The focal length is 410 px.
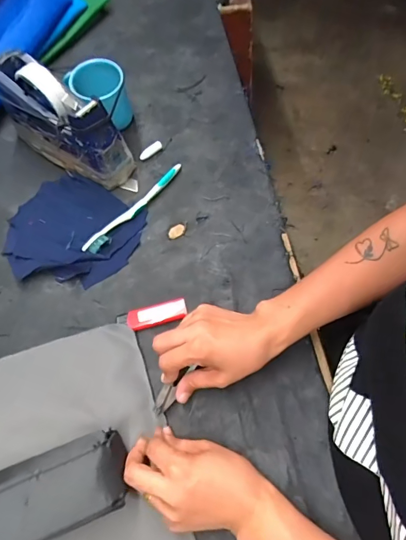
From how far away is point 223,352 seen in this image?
0.383 meters

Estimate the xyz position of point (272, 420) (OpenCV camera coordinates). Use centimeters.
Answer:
(7.2, 15.5, 42.5)

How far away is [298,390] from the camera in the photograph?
43.7cm

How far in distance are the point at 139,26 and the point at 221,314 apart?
612 millimetres

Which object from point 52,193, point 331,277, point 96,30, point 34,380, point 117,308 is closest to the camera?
point 331,277

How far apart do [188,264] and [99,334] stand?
5.25 inches

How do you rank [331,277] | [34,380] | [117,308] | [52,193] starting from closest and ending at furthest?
1. [331,277]
2. [34,380]
3. [117,308]
4. [52,193]

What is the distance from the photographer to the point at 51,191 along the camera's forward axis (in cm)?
57.7

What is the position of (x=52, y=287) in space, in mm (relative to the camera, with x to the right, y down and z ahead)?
(-185, 20, 518)

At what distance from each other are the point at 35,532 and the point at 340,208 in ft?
4.601

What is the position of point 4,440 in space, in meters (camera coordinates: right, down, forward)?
(-0.185, 0.159, 0.406)

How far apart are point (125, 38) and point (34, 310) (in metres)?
0.519

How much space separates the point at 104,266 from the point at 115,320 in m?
0.076

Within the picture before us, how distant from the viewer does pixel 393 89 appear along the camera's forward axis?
175.3 centimetres

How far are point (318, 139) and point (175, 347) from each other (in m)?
1.498

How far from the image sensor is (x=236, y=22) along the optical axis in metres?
1.047

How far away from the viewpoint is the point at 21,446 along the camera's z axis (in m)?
0.403

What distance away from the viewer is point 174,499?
34.5 centimetres

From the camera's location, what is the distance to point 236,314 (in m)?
0.419

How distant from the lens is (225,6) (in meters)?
1.019

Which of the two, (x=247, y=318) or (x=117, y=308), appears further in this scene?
(x=117, y=308)

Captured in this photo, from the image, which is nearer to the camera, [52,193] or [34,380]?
[34,380]

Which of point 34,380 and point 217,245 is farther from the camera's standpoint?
point 217,245
